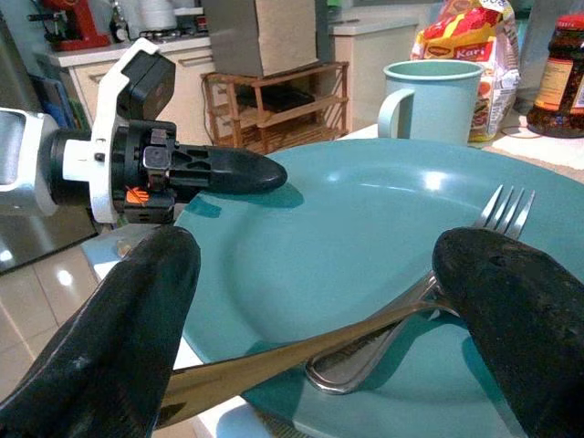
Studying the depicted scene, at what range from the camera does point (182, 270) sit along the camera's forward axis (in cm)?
8.8

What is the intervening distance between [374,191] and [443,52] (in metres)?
0.184

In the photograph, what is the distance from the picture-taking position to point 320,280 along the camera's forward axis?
0.189 m

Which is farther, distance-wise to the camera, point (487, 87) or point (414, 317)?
point (487, 87)

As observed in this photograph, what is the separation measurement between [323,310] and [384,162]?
140 mm

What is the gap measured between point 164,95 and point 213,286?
0.486ft

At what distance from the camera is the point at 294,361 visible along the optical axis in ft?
0.399

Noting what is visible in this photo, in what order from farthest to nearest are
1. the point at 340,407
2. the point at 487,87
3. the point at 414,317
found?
the point at 487,87 → the point at 414,317 → the point at 340,407

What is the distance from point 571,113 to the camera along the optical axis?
0.351 m

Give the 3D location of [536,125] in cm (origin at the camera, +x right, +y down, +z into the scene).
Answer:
(25.1, -9.0, 37.6)

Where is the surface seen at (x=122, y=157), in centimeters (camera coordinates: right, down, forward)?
(-9.6, -3.2, 20.9)

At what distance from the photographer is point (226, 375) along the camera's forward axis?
10.9cm

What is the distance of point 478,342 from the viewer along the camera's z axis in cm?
8.3

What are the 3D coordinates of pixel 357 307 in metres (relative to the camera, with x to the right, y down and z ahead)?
(0.030, 0.044, 0.170)

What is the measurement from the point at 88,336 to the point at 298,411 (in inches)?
2.71

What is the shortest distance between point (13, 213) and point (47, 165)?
34mm

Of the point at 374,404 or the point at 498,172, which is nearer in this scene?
the point at 374,404

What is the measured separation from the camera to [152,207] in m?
0.213

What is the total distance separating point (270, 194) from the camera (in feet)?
0.817

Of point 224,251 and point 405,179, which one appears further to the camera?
point 405,179

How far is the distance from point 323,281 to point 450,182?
0.385 feet

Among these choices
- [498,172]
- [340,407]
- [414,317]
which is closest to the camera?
[340,407]

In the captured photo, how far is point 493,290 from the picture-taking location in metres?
0.075
